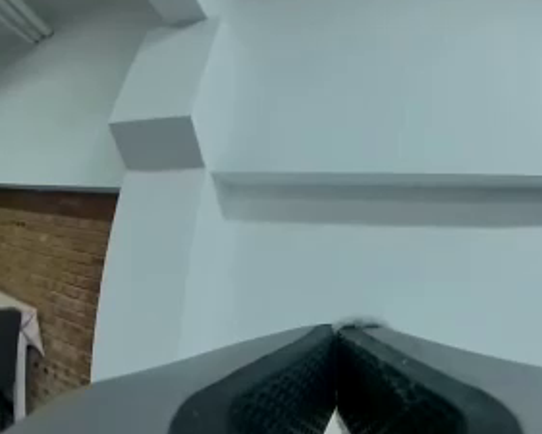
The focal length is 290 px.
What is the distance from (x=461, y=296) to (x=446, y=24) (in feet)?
3.915

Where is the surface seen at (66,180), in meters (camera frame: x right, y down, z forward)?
(-1.124, -0.172, 1.480)

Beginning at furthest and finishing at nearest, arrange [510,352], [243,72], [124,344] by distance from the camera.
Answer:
[243,72] > [124,344] > [510,352]

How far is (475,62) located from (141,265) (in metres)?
1.578

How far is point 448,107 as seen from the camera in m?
0.915

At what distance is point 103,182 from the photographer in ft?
4.529

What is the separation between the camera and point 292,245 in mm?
1140

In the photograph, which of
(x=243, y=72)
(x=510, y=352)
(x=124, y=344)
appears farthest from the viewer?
(x=243, y=72)

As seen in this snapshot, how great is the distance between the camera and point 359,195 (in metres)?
1.100

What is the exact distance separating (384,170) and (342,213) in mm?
250

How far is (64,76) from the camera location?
1785 millimetres

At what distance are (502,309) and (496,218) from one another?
1.132 ft

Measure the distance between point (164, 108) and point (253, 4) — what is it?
0.842 m

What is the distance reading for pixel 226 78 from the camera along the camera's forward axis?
3.871ft

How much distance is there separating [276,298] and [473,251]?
0.762 metres

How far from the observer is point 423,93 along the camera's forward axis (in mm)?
959

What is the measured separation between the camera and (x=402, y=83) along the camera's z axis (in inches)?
39.16

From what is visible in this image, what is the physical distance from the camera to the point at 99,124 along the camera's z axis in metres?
1.502

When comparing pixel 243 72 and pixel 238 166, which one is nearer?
pixel 238 166

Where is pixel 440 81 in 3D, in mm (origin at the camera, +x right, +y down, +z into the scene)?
(660, -532, 946)

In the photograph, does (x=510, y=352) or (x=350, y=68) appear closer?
(x=510, y=352)

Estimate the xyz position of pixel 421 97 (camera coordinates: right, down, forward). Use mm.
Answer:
(568, -457, 956)
